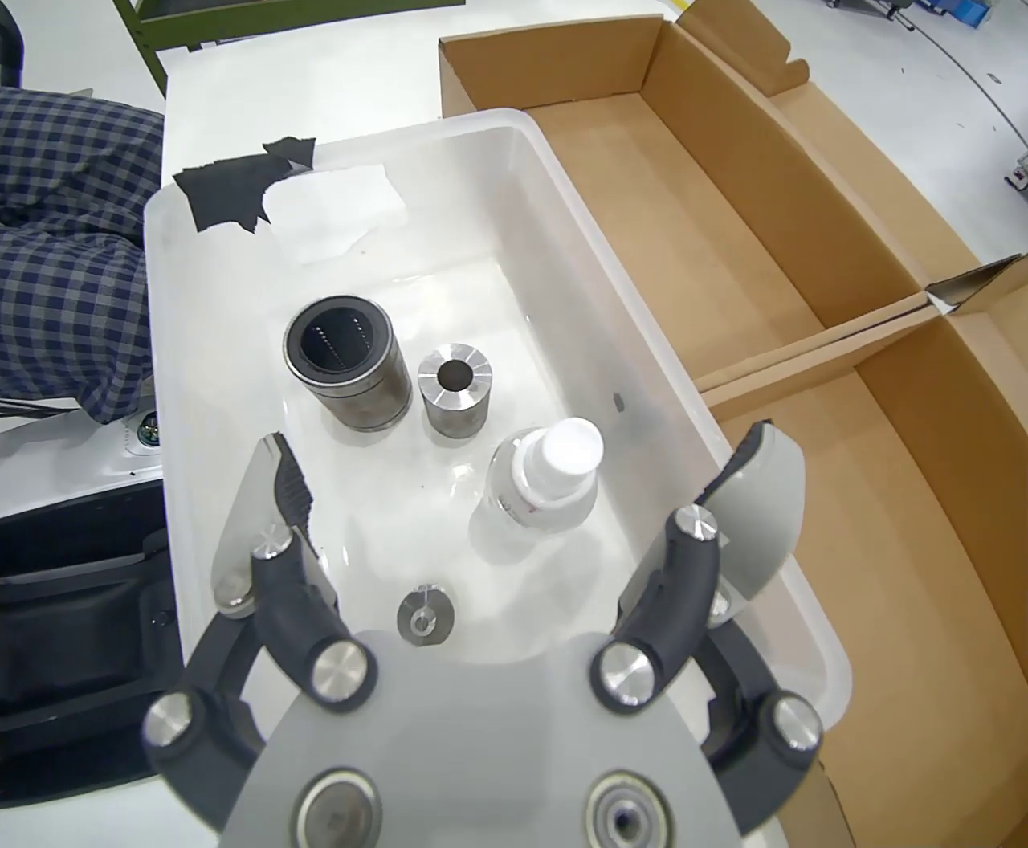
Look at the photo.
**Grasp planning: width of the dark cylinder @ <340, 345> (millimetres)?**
48

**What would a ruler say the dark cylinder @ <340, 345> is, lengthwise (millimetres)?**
76

